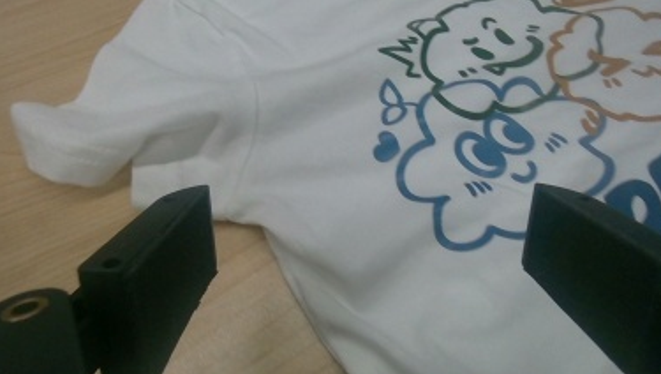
i need the depth for the surface at [573, 59]
(in millimeters) No need to be exact.
220
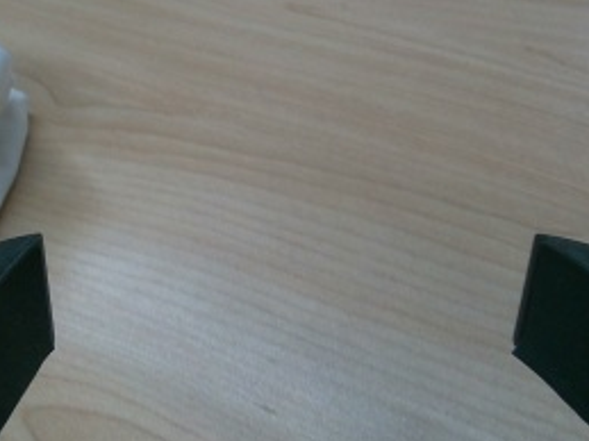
i need the depth for the surface at [501, 76]
(in millimeters) No need to be exact.
225
